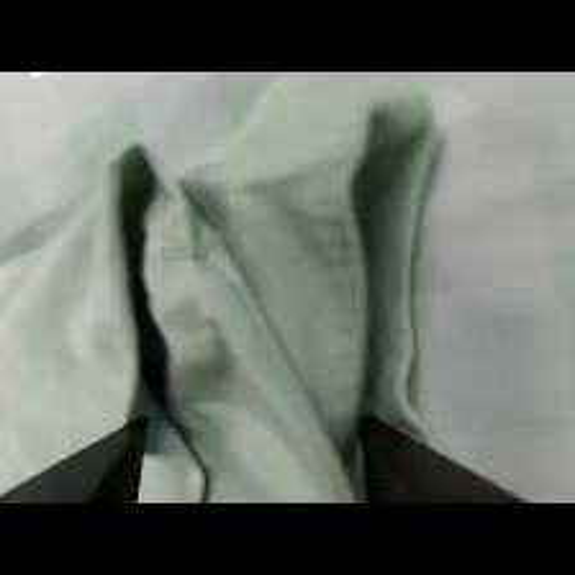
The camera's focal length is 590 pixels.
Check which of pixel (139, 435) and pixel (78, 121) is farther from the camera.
pixel (78, 121)
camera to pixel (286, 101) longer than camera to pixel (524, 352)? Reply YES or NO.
YES
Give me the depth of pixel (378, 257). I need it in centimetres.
16.4
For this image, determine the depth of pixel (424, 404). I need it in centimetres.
16.4
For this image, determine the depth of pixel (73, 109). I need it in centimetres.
22.8
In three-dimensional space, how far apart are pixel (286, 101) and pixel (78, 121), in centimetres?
9.8
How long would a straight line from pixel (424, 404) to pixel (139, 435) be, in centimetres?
8.5
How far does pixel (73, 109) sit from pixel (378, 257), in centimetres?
13.8
